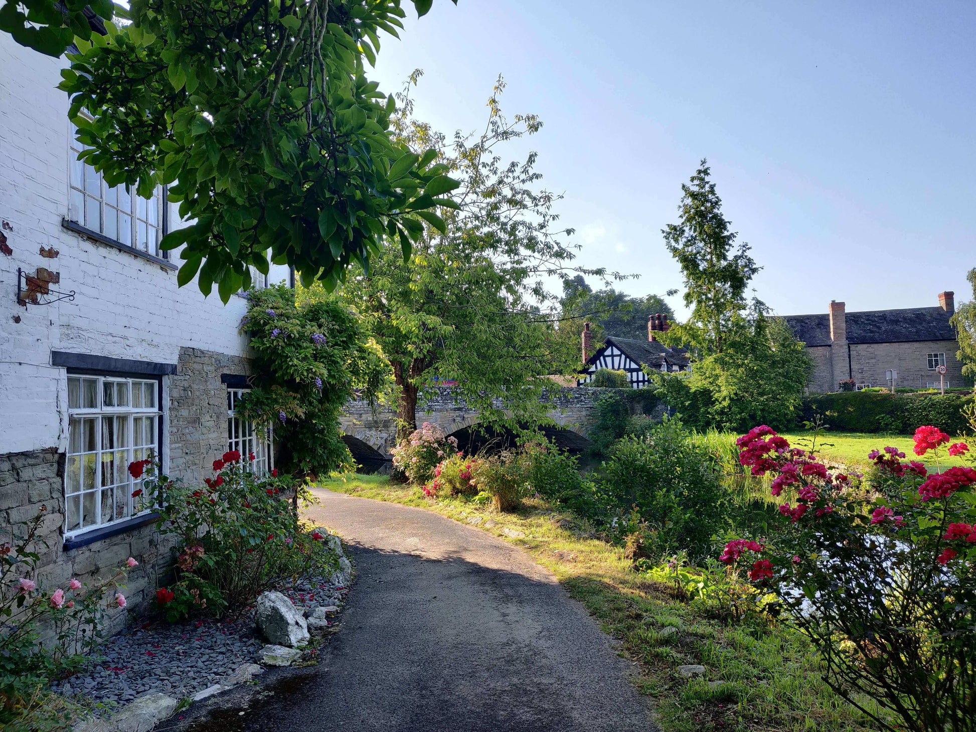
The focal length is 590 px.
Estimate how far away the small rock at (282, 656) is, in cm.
497.7
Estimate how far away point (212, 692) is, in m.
4.33
